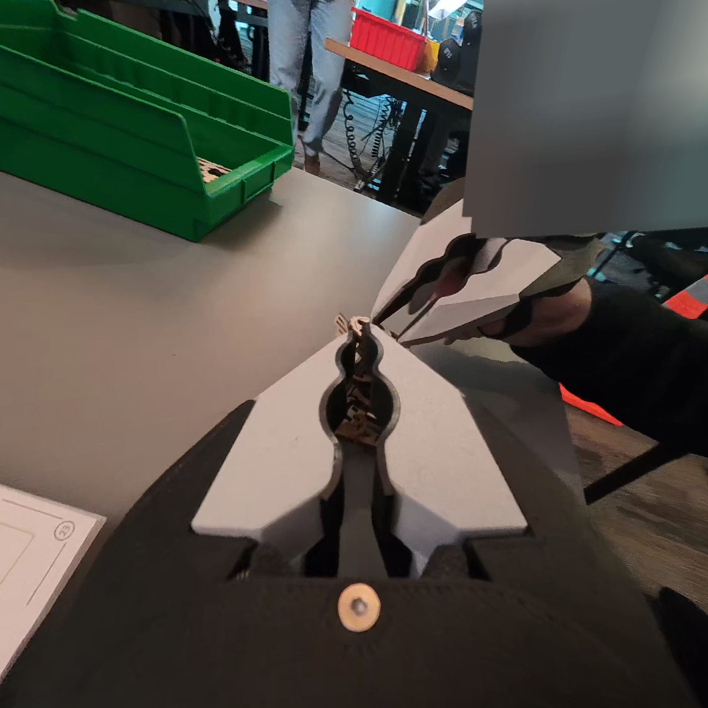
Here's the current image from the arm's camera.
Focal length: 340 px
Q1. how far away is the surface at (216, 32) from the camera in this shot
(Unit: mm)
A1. 3062 mm.

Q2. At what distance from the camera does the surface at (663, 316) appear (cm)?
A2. 24.4 cm.

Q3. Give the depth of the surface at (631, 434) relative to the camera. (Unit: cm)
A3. 139.8 cm.

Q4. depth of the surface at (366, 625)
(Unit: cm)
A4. 4.8 cm.

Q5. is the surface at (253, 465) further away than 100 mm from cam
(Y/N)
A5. N.

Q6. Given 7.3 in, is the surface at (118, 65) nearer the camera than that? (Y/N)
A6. N.

